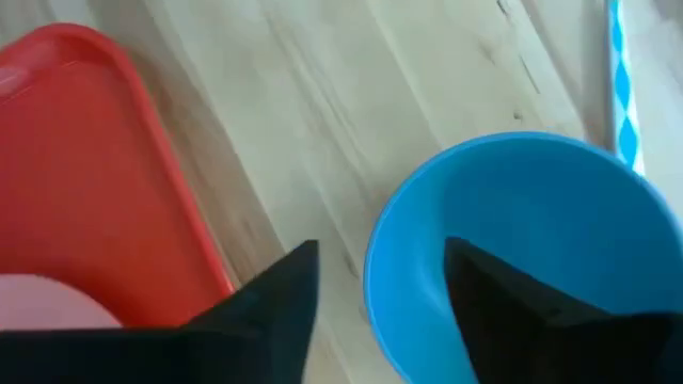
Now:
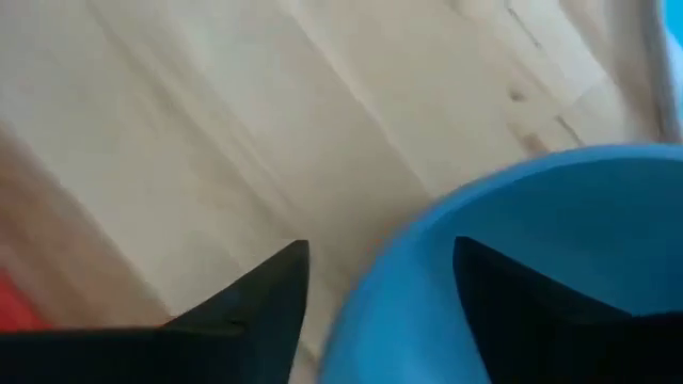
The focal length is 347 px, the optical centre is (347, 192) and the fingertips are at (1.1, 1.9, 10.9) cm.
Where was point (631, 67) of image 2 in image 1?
[593, 112]
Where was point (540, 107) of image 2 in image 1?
[531, 126]
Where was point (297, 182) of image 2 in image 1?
[369, 147]
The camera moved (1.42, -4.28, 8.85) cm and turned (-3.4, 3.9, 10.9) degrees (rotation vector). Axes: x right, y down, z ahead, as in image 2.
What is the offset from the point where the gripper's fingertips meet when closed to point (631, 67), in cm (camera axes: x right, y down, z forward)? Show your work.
Same point in image 1: (593, 112)
Lens distortion: small
With the camera's turn undone = (593, 112) rotated by (3.4, -3.9, -10.9) degrees = (543, 52)
Shift in x = 543 - 631 = -88 px
Pixels from centre = 543 - 347 = 196 px
Depth = (focal length * move right - pixels from centre * move ahead) / shift = (347 * 1.42 - 196 * 8.85) / (-88) = (492.74 - 1734.6) / (-88) = -1241.86 / (-88) = 14.1 cm
Right of the camera ~ 11.7 cm
Down from the camera ~ -5.1 cm
Offset = (right, down, depth) - fingertips = (11.7, -5.1, 14.1) - (1.1, 1.9, 10.9) = (10.6, -7.0, 3.2) cm
Between the fingers? no
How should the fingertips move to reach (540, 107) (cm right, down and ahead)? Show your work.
Same point in image 1: (531, 126)
Lens distortion: small
With the camera's turn undone = (531, 126) rotated by (3.4, -3.9, -10.9) degrees = (487, 76)
Shift in x = 487 - 540 = -53 px
Pixels from centre = 487 - 347 = 140 px
Depth = (focal length * move right - pixels from centre * move ahead) / shift = (347 * 1.42 - 140 * 8.85) / (-53) = (492.74 - 1239) / (-53) = -746.26 / (-53) = 14.1 cm
Right of the camera = (x - centre x) * depth / focal length = (540 - 347) * 14.1 / 347 = 7.8 cm
Down from the camera = (y - centre y) * depth / focal length = (107 - 192) * 14.1 / 347 = -3.5 cm
Offset = (right, down, depth) - fingertips = (7.8, -3.5, 14.1) - (1.1, 1.9, 10.9) = (6.7, -5.4, 3.2) cm
Between the fingers? no
